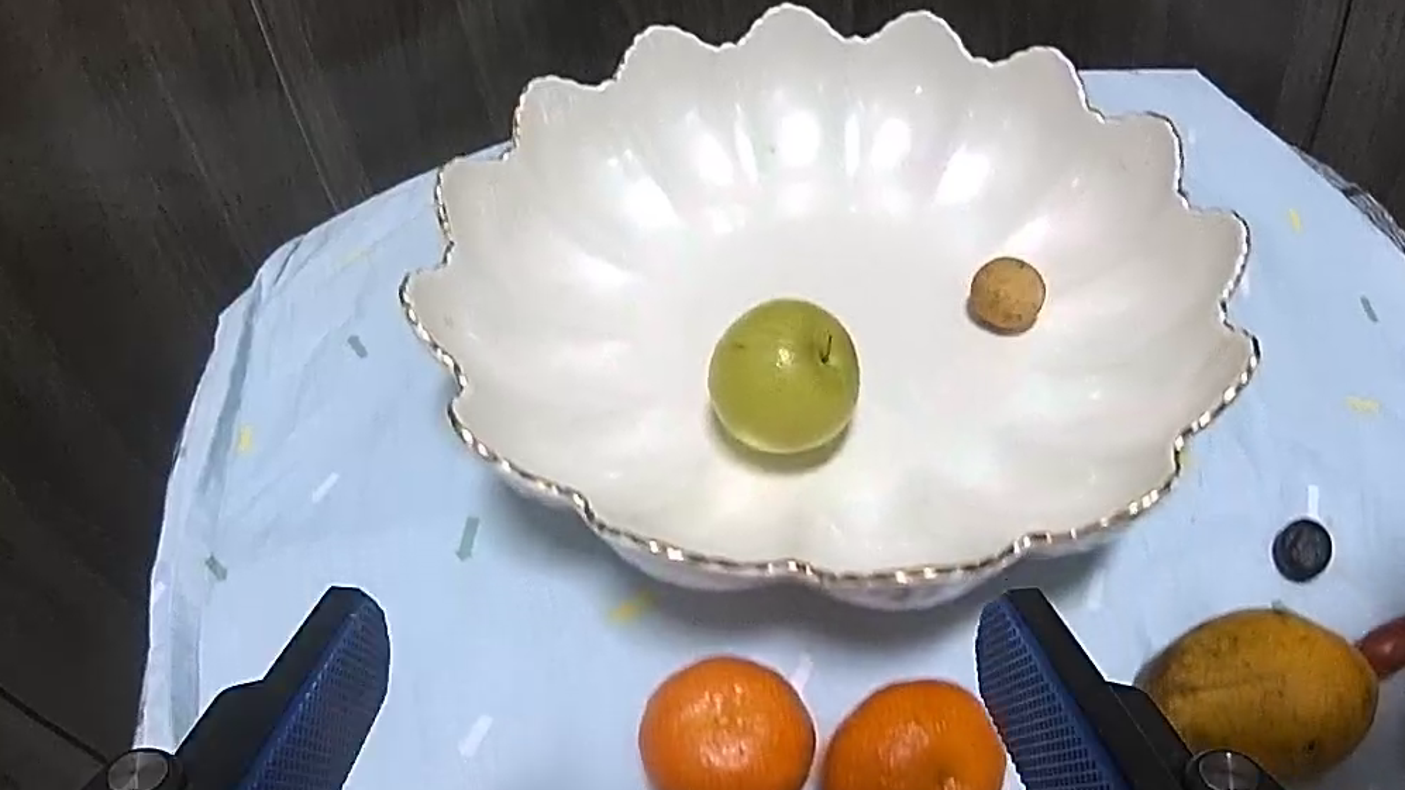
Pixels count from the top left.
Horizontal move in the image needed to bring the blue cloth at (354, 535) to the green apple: right.
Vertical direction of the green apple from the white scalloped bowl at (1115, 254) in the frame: down
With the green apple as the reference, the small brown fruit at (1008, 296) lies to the right in the picture.
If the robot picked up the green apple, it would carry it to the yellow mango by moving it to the right in the frame.
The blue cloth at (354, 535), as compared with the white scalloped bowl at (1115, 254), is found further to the left in the image.
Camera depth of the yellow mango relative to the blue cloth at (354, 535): closer.
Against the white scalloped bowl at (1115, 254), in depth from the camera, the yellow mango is closer.
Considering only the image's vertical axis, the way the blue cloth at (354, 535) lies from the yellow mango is up.
